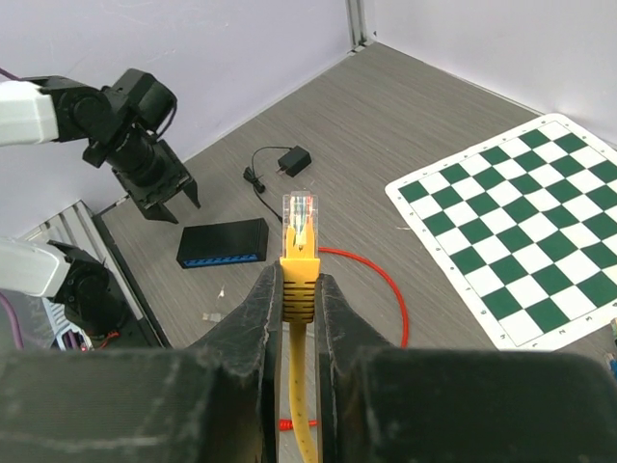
- At what distance from the camera does pixel 376,323 appear?
- 21.7 inches
- Find the depth of pixel 327,178.
- 28.6 inches
- Pixel 437,203 — depth?
- 25.4 inches
